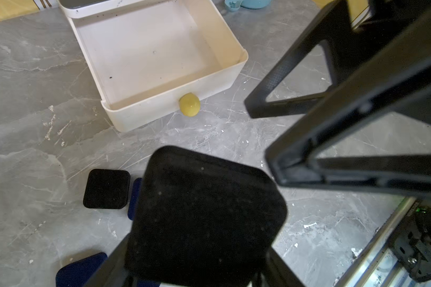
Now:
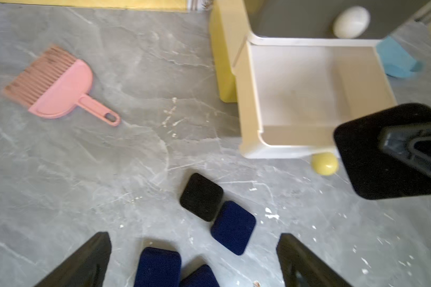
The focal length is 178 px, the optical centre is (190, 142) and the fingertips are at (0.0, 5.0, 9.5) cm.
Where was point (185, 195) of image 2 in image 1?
[86, 197]
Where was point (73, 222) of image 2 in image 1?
out of view
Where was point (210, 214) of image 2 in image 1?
[120, 200]
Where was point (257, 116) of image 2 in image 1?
[98, 88]
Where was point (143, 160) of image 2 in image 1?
[35, 184]
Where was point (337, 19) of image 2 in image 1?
out of view
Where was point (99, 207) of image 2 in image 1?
out of view
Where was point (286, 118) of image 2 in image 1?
[154, 79]
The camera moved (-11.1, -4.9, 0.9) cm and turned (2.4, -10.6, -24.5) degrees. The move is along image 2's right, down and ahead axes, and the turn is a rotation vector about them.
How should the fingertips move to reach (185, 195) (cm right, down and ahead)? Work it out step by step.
In image 1: (86, 197)
Lens distortion: small
Without the rotation = (86, 197) rotated by (-2.4, 10.6, 24.5) degrees = (112, 162)
Shift in x = 112 - 185 = -73 px
Pixels from centre = 112 - 190 = -78 px
Depth = (focal length · move right - pixels from centre · move ahead) / shift = (178 · (-11.1) - (-78) · 0.9) / (-73) = (-1975.8 - (-70.2)) / (-73) = -1905.6 / (-73) = 26.1 cm
Right of the camera ≈ -0.8 cm
Down from the camera ≈ 7.4 cm
From the fingertips = (right, down, depth) - fingertips = (-0.8, 7.4, 26.1) - (0.0, 5.0, 9.5) = (-0.8, 2.4, 16.6) cm
Is that point where the fingertips would close? no
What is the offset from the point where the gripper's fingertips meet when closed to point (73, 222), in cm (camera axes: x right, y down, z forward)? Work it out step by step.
In image 1: out of view, so can't triangulate
Estimated depth ≈ 26.1 cm
Right of the camera ≈ -17.3 cm
Down from the camera ≈ 11.0 cm
From the fingertips = (right, down, depth) - fingertips = (-17.3, 11.0, 26.1) - (0.0, 5.0, 9.5) = (-17.3, 6.0, 16.6) cm
Is that point where the fingertips would close? no
